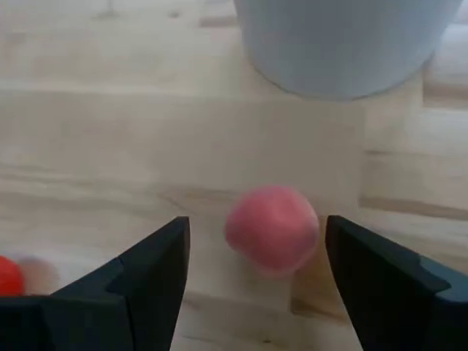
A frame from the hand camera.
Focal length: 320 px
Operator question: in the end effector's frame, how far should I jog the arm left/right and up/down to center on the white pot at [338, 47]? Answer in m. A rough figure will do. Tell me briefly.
It's 0.03m right and 0.06m up in the gripper's frame.
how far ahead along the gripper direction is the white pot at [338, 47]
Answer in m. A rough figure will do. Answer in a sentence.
Only counting the approach direction, the white pot is forward of the fingertip plane by 0.03m.
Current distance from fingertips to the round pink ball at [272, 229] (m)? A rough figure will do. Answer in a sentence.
The distance separating the round pink ball at [272, 229] from the fingertips is 0.01m.
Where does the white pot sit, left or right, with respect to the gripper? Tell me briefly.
Measured against the claw, the white pot lies right.
